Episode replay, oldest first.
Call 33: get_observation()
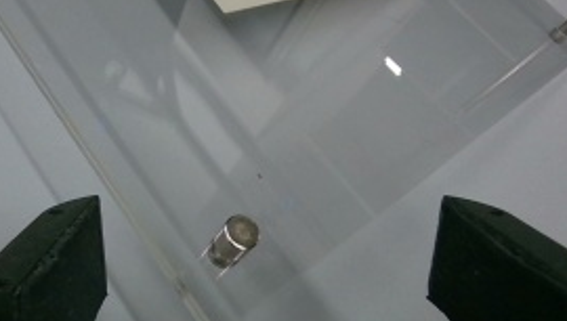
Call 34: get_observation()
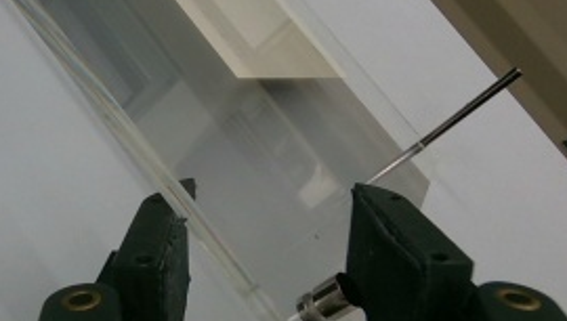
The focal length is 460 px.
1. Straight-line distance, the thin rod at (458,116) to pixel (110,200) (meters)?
Approx. 0.207 meters.
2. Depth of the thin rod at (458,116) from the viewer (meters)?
Approx. 0.281 meters.
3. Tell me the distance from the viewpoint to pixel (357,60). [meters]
Approx. 0.318 meters.
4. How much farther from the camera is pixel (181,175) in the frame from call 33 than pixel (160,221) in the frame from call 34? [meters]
0.057 meters.
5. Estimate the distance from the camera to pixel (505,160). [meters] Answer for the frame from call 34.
Approx. 0.371 meters.
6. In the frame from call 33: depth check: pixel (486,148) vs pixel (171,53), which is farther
Pixel (486,148).
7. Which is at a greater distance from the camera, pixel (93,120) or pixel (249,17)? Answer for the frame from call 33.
Pixel (249,17).
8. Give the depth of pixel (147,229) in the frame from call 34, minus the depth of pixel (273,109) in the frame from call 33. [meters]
-0.078 meters.
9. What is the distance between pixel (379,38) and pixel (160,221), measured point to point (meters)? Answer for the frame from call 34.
Approx. 0.303 meters.
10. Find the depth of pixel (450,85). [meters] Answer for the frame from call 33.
Approx. 0.196 meters.
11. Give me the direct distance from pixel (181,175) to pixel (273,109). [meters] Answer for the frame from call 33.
Approx. 0.040 meters.
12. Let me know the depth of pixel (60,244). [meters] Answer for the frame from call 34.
Approx. 0.147 meters.
